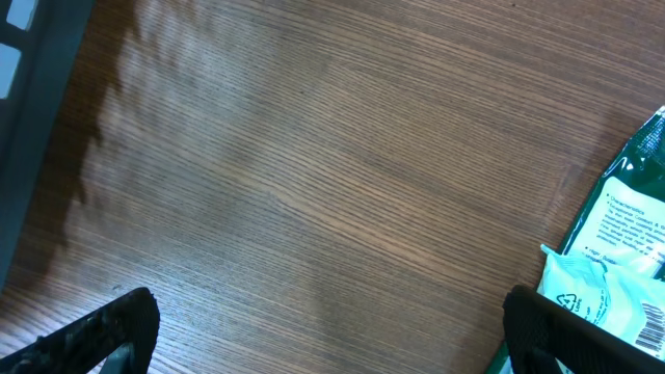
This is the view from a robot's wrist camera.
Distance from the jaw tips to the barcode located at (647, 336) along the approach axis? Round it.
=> Roughly 0.07 m.
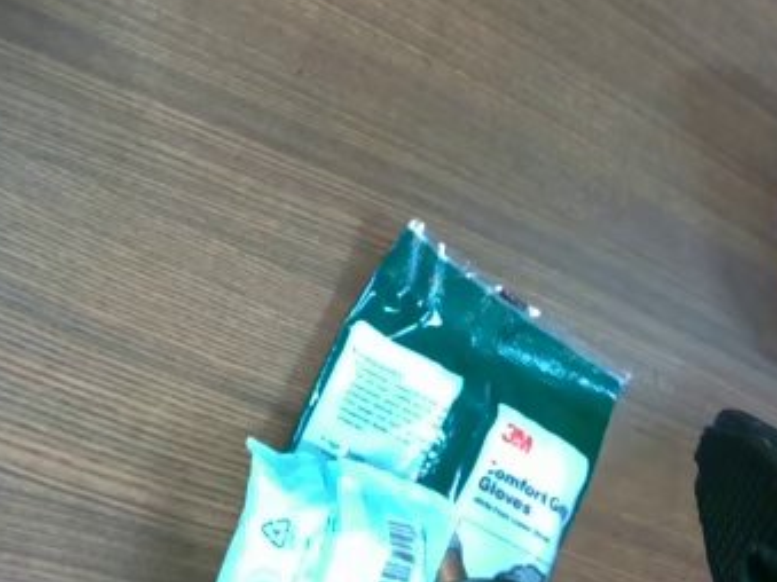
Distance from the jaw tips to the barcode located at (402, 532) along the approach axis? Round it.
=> Roughly 0.11 m.
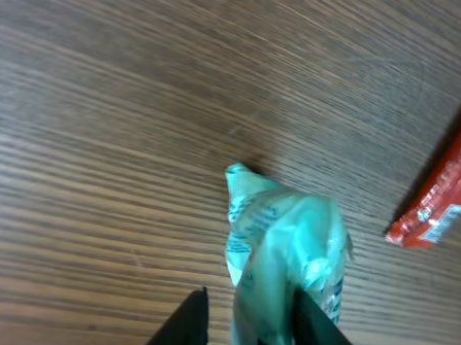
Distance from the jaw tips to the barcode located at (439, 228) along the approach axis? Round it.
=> Roughly 0.09 m.
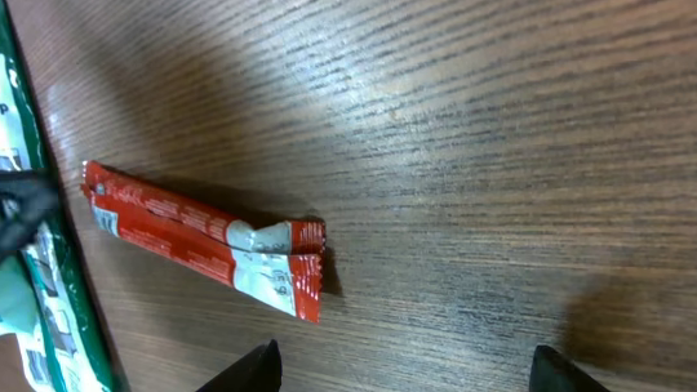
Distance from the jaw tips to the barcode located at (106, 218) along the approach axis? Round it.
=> Roughly 0.10 m.
